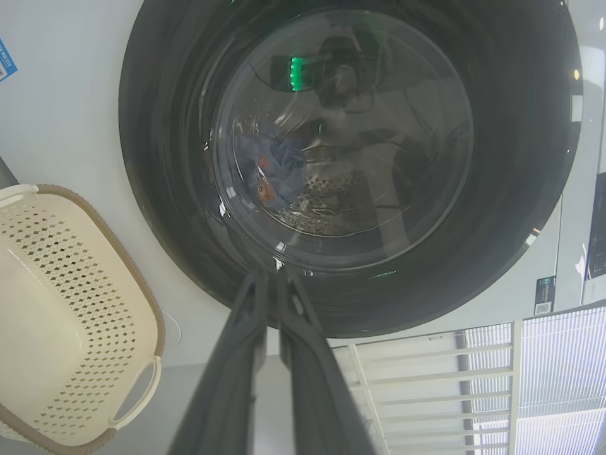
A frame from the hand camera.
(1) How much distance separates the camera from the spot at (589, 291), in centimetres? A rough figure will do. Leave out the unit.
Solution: 46
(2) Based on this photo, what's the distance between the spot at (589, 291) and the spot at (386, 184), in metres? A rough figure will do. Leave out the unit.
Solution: 0.35
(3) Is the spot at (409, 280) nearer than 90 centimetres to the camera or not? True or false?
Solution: true
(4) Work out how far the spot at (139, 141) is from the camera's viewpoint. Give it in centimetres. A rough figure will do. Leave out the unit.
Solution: 38
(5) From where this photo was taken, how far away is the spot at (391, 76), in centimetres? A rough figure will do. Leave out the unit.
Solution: 37
